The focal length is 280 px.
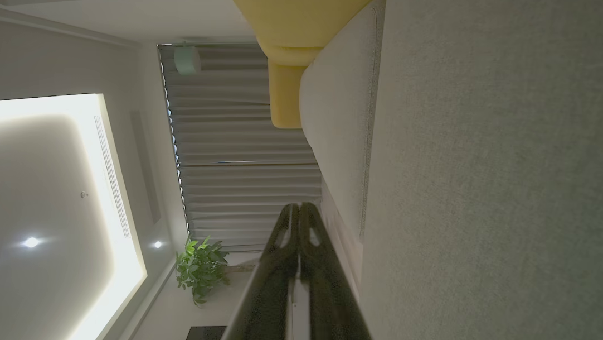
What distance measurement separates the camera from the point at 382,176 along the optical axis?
1.107 ft

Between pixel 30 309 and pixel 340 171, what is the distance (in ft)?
9.088

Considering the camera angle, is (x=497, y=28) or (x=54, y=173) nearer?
(x=497, y=28)

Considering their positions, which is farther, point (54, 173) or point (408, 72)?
point (54, 173)

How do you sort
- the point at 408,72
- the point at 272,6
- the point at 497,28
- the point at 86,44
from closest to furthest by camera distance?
the point at 497,28
the point at 408,72
the point at 272,6
the point at 86,44

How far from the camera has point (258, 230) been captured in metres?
4.200

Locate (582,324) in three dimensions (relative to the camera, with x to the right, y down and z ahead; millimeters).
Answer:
(121, 66, 109)

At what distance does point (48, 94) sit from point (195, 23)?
1300mm

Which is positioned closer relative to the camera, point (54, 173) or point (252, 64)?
point (54, 173)

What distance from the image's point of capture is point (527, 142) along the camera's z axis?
138mm

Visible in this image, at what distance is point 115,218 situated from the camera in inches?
117.53

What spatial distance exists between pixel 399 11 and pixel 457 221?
240mm

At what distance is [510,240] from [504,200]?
0.074 ft

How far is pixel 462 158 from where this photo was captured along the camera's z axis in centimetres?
18.6

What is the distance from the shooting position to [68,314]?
2319 millimetres

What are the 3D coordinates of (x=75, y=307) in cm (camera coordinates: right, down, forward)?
(-213.8, 129.7, 240.8)

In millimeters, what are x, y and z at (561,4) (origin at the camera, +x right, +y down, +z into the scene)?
(115, -73, 122)

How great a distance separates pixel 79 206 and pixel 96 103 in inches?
40.95

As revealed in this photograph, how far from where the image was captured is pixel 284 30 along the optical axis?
1.023 meters

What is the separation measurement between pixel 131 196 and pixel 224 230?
1416 millimetres

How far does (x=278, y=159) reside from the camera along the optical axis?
3.892m

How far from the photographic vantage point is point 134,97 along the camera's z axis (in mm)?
3353

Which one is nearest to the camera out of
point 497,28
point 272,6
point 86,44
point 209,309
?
point 497,28
